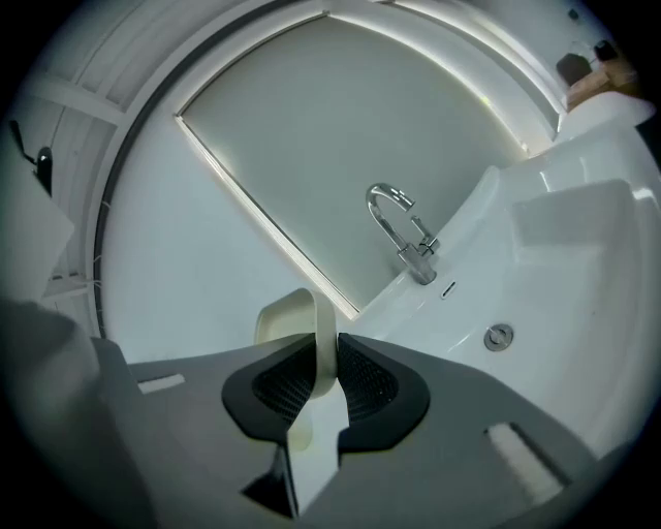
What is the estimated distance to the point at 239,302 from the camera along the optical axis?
0.475 metres

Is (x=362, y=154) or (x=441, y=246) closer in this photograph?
(x=441, y=246)

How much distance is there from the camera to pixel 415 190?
537 mm

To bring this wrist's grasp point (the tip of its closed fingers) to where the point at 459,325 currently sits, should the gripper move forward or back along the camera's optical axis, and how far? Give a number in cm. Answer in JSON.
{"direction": "forward", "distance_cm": 13.0}

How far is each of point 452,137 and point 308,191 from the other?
0.721 m

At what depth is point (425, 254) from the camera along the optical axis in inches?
13.65

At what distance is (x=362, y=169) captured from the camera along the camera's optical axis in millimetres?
545

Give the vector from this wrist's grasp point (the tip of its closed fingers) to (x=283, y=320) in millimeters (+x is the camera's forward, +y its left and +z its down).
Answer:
(41, 42, 6)

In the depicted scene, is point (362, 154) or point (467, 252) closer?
point (467, 252)

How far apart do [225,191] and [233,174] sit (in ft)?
0.646

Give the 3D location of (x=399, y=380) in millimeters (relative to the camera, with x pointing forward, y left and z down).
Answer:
(52, -28, 49)

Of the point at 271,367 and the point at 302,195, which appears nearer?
the point at 271,367

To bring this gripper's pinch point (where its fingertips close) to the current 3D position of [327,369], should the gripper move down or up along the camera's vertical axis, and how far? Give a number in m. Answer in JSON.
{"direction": "down", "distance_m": 0.021}

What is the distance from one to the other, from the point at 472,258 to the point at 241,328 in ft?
2.380

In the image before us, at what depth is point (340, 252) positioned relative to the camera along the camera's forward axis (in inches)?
22.25

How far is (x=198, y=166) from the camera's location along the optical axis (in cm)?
45.7

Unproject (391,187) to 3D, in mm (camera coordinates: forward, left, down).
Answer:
(232, -97, -122)

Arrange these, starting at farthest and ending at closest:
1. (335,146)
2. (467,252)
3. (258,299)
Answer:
(335,146), (258,299), (467,252)

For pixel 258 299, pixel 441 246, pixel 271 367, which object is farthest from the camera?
pixel 258 299

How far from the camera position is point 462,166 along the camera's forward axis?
507 mm

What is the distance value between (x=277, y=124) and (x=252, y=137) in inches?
5.18

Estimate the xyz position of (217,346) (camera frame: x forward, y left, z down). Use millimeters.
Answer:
(509, 471, 348)

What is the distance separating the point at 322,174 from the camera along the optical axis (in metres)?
0.557

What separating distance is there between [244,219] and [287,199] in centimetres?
19.2

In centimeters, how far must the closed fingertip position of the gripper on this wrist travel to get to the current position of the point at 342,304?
46.2

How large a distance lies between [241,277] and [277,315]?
39.9 cm

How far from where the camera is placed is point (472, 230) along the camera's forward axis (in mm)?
331
